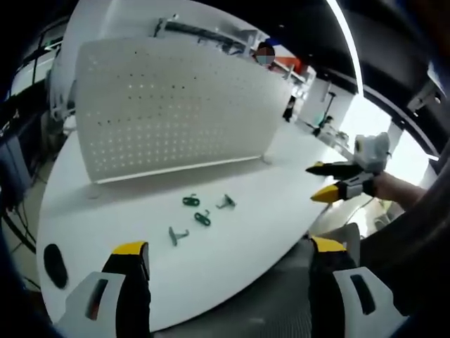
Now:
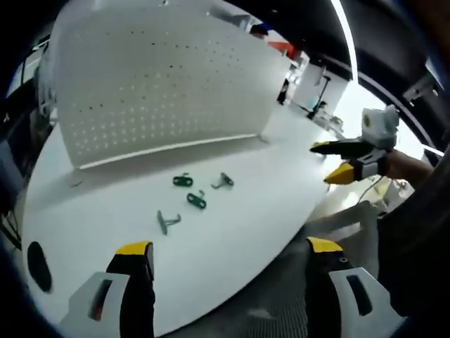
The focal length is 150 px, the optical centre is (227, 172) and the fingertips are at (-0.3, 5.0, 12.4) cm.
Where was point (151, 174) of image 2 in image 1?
[163, 193]
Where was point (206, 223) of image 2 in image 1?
[210, 238]
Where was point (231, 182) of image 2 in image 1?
[233, 203]
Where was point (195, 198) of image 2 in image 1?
[201, 216]
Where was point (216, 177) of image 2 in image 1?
[220, 197]
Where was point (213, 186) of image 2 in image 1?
[217, 206]
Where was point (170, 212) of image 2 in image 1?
[180, 228]
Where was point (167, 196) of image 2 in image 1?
[177, 214]
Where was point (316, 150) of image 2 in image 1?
[311, 171]
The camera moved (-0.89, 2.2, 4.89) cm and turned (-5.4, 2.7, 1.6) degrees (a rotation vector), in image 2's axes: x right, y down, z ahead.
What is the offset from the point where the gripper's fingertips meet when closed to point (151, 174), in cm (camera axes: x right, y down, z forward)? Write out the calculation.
In image 1: (163, 193)
Lens distortion: small
Without the rotation = (163, 193) rotated by (5.4, -2.7, -1.6) degrees = (156, 181)
Shift in y = 181 − 174 = 7 px, too small to triangulate
Depth ≈ 31.7 cm
Right of the camera ≈ -17.6 cm
Down from the camera ≈ 0.6 cm
From the fingertips = (right, down, depth) − fingertips = (-17.6, 0.6, 31.7) − (-0.3, 5.0, 12.4) = (-17.3, -4.4, 19.3) cm
If I closed now, would that point be between the fingertips? no
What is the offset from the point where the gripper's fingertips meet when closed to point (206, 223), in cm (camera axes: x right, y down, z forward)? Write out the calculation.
In image 1: (210, 238)
Lens distortion: small
Without the rotation = (210, 238) rotated by (5.4, -2.7, -1.6) degrees = (205, 223)
Shift in x = 205 − 206 = -1 px, too small to triangulate
Depth ≈ 27.0 cm
Right of the camera ≈ -3.9 cm
Down from the camera ≈ 9.7 cm
From the fingertips = (right, down, depth) − fingertips = (-3.9, 9.7, 27.0) − (-0.3, 5.0, 12.4) = (-3.6, 4.7, 14.6) cm
If I closed now, would that point be between the fingertips? no
